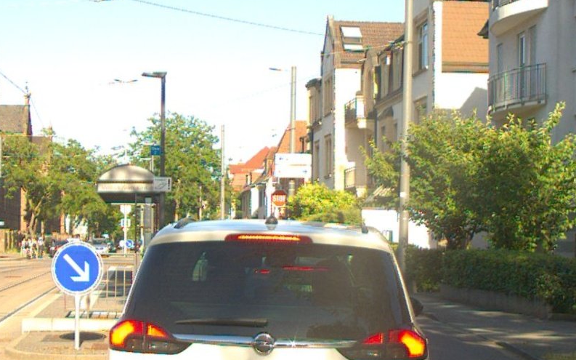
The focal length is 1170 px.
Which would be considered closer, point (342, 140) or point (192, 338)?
point (192, 338)

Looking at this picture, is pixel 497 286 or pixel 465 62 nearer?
pixel 497 286

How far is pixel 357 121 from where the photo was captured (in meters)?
64.5

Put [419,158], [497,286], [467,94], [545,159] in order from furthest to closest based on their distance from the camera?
[467,94] → [419,158] → [545,159] → [497,286]

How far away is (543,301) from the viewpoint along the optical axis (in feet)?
78.9

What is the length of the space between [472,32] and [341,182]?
18205 millimetres

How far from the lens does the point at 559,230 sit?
2933 centimetres

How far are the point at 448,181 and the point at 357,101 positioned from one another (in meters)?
30.5

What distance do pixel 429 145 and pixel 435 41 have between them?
1687cm

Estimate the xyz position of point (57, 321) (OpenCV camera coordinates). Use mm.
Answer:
(-3468, 2010, 17379)

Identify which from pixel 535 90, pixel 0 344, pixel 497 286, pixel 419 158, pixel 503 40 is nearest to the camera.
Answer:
pixel 0 344

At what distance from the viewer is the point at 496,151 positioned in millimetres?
29775

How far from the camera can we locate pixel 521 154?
28.4 meters

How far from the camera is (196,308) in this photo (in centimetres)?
585

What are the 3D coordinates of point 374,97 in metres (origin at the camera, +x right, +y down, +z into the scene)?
(4.67, -4.26, 64.69)

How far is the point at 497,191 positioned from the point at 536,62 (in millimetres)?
8458

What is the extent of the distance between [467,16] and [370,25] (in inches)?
788

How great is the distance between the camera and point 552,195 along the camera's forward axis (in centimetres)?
2894

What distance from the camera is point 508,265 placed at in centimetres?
2593

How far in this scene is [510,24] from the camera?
128 feet

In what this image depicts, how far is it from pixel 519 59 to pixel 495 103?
2.49 metres

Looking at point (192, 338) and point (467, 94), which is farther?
point (467, 94)

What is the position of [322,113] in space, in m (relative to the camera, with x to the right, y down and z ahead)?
(2.05, -3.84, 71.83)
